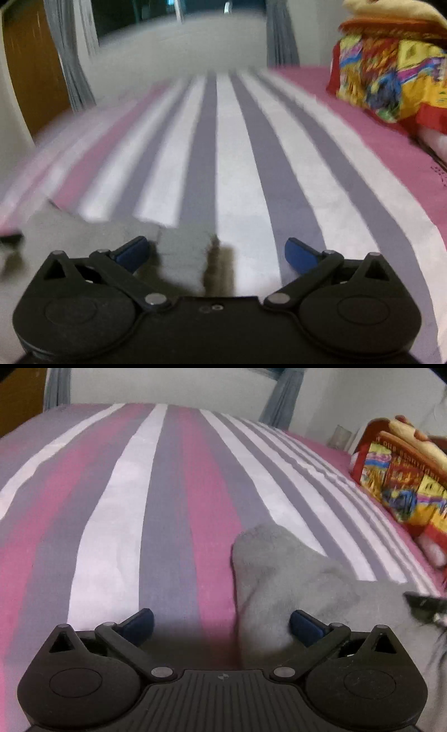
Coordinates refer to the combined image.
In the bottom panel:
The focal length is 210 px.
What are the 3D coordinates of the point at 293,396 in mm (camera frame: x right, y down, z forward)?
(624, -1481, 1364)

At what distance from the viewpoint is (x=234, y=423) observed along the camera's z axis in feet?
2.24

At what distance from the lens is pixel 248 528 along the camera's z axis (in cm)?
22.5

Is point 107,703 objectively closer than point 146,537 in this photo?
Yes

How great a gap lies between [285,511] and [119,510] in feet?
0.71

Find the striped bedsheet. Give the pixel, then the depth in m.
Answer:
(117, 525), 0.179 m

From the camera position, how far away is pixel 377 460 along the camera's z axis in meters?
0.63

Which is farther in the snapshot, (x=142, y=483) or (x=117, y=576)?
(x=142, y=483)

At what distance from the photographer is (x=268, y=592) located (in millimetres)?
152

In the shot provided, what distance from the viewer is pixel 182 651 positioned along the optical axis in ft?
0.40

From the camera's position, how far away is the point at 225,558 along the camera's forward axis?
0.19 meters

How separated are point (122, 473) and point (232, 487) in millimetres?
157

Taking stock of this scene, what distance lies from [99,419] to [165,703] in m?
0.71

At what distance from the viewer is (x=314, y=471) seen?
0.50m

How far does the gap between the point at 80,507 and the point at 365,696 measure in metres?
0.26

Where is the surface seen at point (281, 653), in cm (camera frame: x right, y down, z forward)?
(3.7, 6.0, 12.3)

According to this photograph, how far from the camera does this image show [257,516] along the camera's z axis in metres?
0.25

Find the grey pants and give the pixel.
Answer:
(282, 580)

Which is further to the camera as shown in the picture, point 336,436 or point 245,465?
point 336,436
